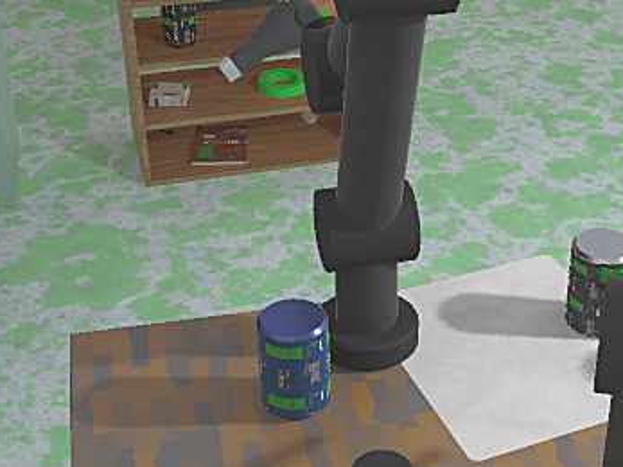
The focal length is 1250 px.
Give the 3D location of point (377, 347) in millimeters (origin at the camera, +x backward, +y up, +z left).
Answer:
(-1372, -125, -73)

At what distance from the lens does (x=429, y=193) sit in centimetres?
292.1

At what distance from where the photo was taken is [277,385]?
1.301 metres

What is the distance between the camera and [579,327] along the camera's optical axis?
4.672ft

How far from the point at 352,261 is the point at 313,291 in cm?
127.5

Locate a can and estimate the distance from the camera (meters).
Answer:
[586,270], 1.380 meters

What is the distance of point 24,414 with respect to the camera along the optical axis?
230.2 centimetres

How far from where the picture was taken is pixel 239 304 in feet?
8.417

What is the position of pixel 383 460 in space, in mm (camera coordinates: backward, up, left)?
(-1222, -222, -70)

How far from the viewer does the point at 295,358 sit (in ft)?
4.191

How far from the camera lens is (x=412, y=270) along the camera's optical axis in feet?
8.692

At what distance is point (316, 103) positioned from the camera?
1.309m
